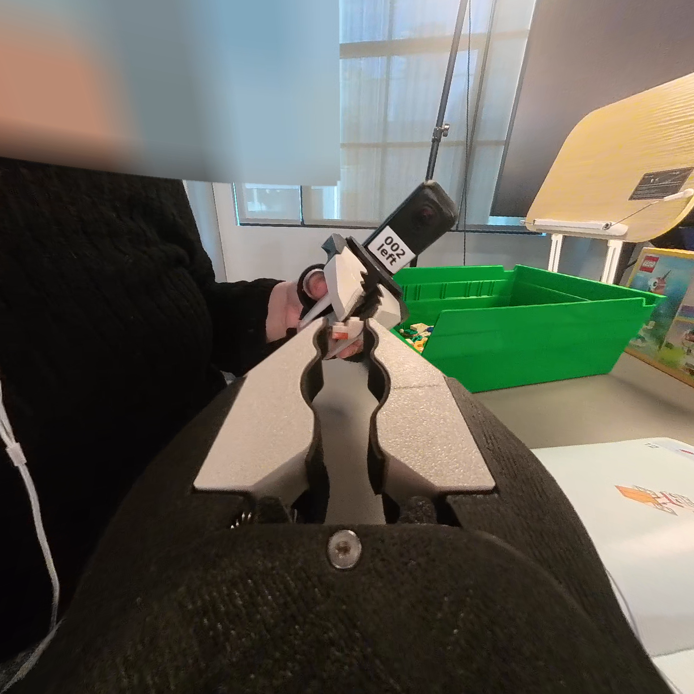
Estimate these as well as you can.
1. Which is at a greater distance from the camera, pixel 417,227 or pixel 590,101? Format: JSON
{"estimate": "pixel 590,101"}
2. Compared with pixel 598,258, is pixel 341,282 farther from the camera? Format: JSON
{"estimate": false}
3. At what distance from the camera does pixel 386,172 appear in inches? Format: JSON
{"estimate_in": 106.2}
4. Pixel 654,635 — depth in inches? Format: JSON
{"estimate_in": 5.2}
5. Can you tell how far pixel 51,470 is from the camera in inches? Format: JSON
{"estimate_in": 6.1}
